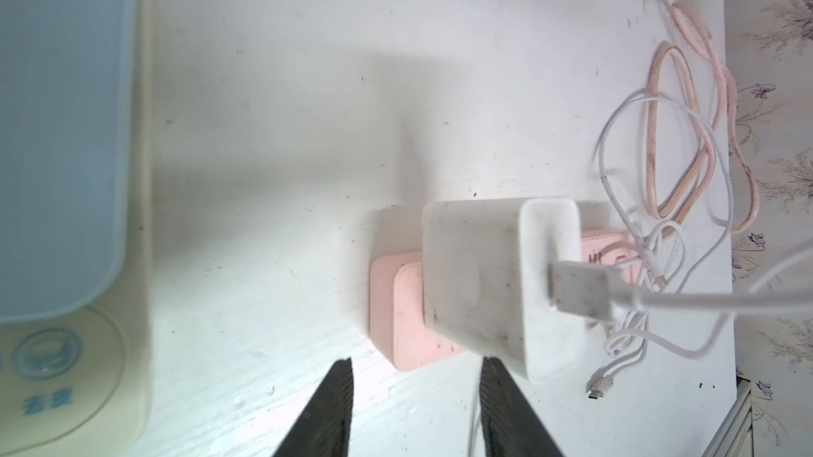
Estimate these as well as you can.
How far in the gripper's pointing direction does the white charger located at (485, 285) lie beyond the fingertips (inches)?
0.9 inches
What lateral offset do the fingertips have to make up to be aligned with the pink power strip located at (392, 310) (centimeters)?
1.2 centimeters to the left
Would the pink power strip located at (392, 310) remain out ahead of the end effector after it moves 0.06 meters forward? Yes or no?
No
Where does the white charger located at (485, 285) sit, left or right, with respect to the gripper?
Right
